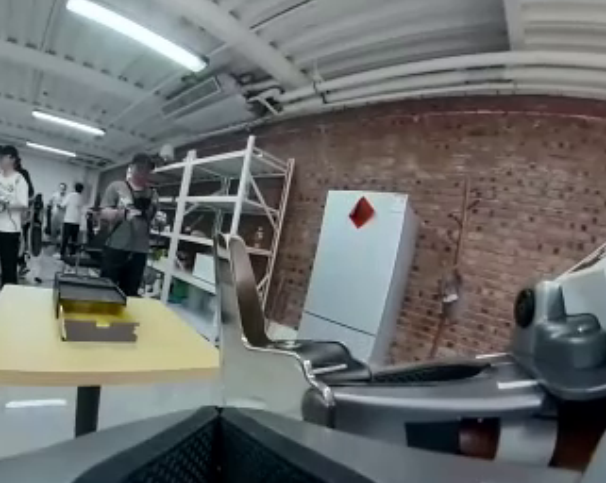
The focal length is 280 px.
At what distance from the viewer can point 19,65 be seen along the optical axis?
6014 mm

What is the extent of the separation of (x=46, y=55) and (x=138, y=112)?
4.847 meters

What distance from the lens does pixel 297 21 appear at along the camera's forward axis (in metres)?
5.841

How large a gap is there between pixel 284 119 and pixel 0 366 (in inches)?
363.16

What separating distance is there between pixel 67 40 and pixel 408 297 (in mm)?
11281

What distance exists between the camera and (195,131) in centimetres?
1055.6

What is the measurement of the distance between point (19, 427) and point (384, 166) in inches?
330.36

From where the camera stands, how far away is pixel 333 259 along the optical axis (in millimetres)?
5377

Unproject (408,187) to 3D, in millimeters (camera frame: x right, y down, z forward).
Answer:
(2353, -1193, 6480)

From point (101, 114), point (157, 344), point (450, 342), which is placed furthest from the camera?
point (101, 114)

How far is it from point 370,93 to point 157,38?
496.3 centimetres

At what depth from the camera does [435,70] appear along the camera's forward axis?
585.4cm

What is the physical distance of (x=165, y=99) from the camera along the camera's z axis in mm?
9537

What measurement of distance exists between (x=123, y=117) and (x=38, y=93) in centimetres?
403.3

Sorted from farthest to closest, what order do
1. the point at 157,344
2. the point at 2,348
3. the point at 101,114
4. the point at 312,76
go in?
the point at 101,114 > the point at 312,76 > the point at 157,344 > the point at 2,348

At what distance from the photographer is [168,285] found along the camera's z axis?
8.199m

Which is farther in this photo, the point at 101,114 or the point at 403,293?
the point at 101,114

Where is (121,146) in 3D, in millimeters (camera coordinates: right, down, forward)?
(-9741, -5685, 13515)

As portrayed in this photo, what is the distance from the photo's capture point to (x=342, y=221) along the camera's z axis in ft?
17.665

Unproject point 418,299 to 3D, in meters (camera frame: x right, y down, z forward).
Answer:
(2.419, 1.143, 5.949)

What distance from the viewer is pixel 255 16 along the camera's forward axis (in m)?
5.699

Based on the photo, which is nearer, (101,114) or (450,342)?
(450,342)

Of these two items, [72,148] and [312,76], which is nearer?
[312,76]
